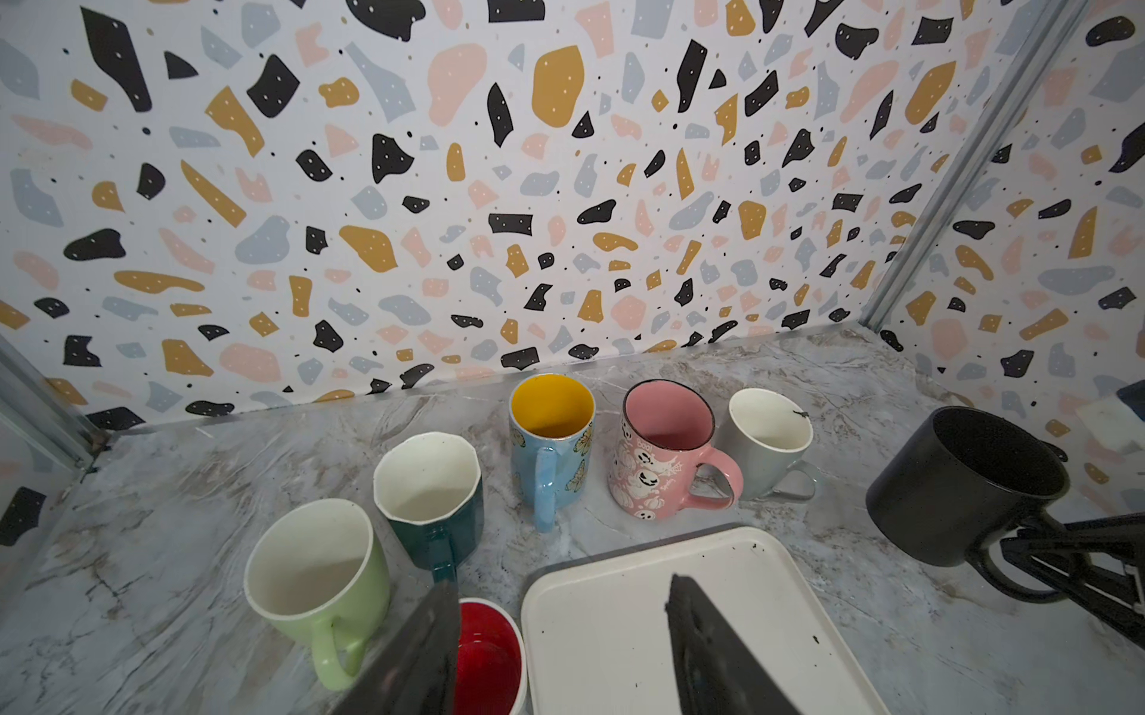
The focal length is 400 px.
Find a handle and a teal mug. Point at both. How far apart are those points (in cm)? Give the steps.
Handle: at (546, 455), depth ≈ 35.4 cm
Teal mug: at (427, 475), depth ≈ 37.2 cm
Offset in the image plane ≈ 11.3 cm
Depth offset = 37.2 − 35.4 = 1.8 cm
Straight-line distance = √(offset in the image plane² + depth offset²) = √(11.3² + 1.8²) = 11.4 cm
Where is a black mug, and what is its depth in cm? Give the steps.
Location: (972, 480)
Edges: (958, 564), (1013, 424)
Span in pixels = √((1013 − 958)² + (564 − 424)²) = 150 px
Actual span ≈ 11.0 cm
Depth = focal length × actual span ÷ span in pixels = 400 × 11.0 ÷ 150 = 29.3 cm
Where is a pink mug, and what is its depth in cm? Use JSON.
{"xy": [665, 415], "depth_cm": 42.3}
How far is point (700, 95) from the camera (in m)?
0.450
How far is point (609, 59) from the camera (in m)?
0.405
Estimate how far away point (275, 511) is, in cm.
41.5
